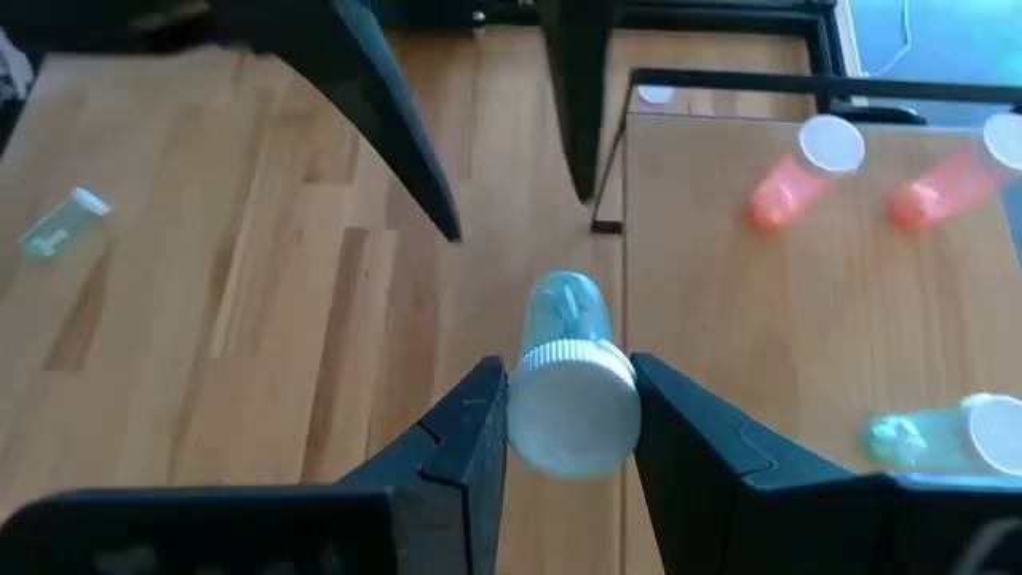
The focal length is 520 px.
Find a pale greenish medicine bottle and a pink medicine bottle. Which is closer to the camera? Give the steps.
Pale greenish medicine bottle: at (572, 396), depth ≈ 9.5 cm
Pink medicine bottle: at (827, 157), depth ≈ 20.9 cm
Comparison: 9.5 < 20.9
Answer: pale greenish medicine bottle
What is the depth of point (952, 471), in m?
0.194
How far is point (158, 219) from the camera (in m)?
0.431
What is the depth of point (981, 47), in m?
1.547
